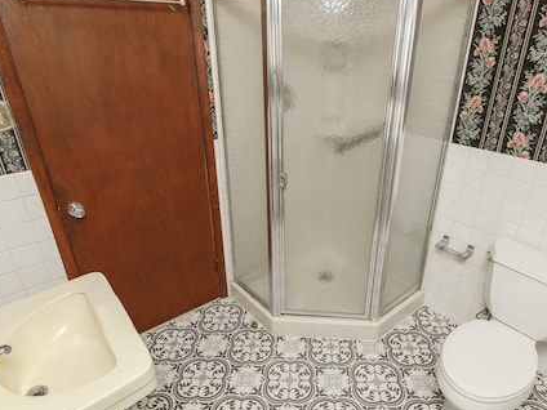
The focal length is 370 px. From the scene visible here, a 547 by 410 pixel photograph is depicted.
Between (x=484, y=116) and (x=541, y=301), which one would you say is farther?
(x=484, y=116)

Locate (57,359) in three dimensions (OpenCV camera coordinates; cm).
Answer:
(-69, 50, 123)

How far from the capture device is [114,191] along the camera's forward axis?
1.75 meters

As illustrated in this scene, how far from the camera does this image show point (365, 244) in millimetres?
1870

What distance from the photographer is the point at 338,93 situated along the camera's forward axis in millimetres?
1690

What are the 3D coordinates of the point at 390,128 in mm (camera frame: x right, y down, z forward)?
(509, -330, 1567)

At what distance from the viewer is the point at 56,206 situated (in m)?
1.60

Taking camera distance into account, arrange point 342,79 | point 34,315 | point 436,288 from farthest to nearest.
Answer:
point 436,288
point 342,79
point 34,315

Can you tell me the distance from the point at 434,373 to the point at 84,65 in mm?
2079

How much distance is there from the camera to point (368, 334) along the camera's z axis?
76.4 inches

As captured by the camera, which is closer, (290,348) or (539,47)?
(539,47)

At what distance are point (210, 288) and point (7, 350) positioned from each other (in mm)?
1281

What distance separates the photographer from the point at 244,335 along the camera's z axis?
2049 millimetres

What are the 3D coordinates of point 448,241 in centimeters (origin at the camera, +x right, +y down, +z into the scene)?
(97, 20, 196)

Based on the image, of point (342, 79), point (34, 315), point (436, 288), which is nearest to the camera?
point (34, 315)

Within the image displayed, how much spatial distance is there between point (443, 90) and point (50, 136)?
1703 mm

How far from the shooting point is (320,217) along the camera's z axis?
1994 millimetres

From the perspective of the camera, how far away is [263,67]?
1.60 meters

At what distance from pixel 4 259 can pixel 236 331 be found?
1.13 metres

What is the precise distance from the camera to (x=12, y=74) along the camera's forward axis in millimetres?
1405

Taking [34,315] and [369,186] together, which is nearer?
[34,315]

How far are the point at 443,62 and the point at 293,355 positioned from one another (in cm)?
160

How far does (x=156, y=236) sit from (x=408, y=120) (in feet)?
4.43
